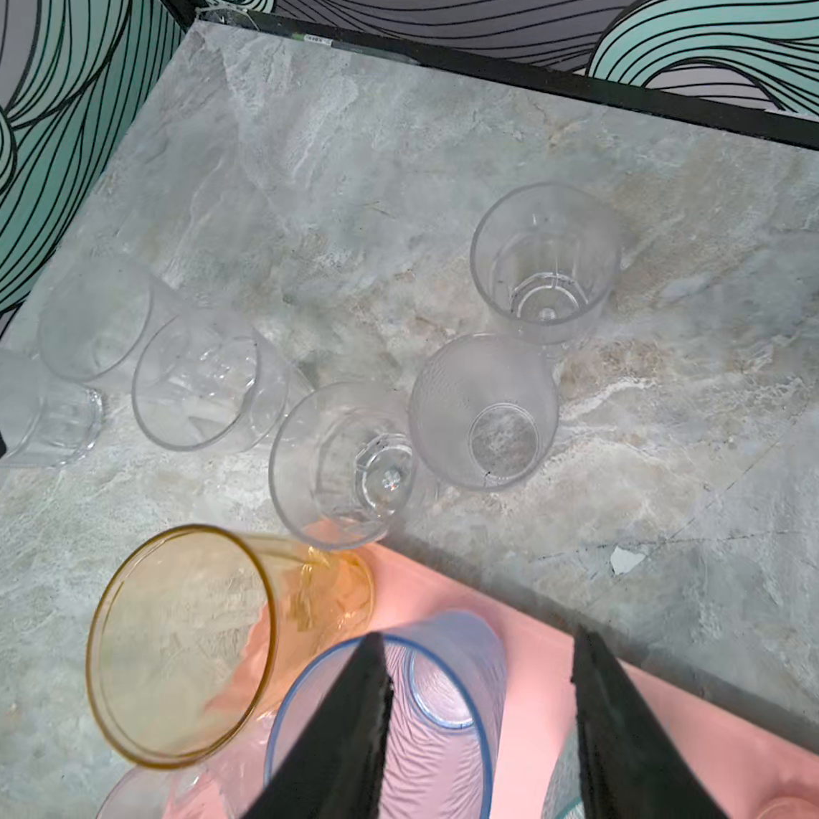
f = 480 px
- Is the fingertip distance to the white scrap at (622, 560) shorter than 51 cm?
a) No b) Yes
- b) Yes
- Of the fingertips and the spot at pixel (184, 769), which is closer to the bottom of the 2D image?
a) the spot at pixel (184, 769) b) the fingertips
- a) the spot at pixel (184, 769)
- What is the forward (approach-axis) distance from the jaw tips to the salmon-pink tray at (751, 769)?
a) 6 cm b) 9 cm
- b) 9 cm
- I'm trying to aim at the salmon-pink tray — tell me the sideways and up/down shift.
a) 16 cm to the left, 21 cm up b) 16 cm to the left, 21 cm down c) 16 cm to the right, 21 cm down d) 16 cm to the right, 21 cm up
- c) 16 cm to the right, 21 cm down
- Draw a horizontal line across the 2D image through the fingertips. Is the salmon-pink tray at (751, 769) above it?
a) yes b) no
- b) no
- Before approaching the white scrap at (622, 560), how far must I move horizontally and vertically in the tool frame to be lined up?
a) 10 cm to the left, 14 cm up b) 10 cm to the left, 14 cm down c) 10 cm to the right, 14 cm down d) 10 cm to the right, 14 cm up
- c) 10 cm to the right, 14 cm down
